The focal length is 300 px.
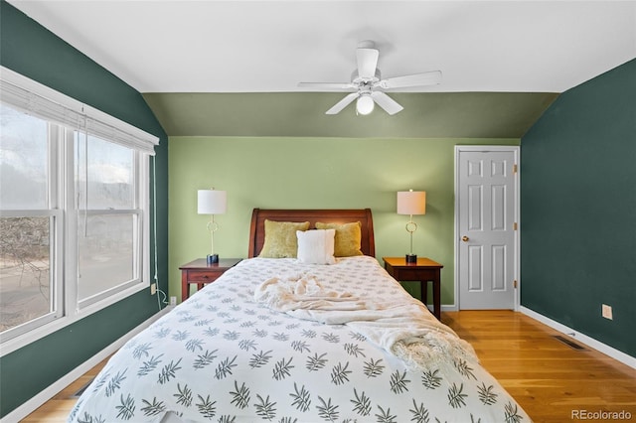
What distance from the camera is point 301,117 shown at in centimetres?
355

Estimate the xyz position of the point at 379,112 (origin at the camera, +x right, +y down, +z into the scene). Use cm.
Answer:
(72, -117, 351)

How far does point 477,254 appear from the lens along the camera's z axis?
386 cm

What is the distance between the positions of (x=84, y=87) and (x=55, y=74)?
28 cm

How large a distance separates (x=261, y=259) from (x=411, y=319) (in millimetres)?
1931

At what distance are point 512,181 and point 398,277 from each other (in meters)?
2.06

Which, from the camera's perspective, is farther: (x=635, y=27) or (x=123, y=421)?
(x=635, y=27)

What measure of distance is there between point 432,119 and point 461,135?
1.73 ft

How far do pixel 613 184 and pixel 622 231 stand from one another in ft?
1.41

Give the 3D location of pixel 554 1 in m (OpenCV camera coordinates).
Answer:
(1.47, -1.30, 1.84)

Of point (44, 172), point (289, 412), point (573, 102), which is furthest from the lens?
point (573, 102)

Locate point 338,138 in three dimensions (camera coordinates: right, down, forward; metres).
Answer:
(0.26, -0.94, 3.81)

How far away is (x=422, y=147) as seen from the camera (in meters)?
3.85

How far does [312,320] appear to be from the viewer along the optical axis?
1543 mm

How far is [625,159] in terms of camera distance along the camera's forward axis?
257 cm

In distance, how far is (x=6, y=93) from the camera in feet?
5.78

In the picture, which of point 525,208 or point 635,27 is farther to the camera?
point 525,208

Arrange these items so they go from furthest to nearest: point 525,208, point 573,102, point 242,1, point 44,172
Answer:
point 525,208
point 573,102
point 44,172
point 242,1

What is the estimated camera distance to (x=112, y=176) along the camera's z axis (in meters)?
2.93

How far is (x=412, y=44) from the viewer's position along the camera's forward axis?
2.27 m

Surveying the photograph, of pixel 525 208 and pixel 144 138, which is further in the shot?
pixel 525 208

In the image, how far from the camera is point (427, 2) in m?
1.81

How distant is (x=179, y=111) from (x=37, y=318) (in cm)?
239
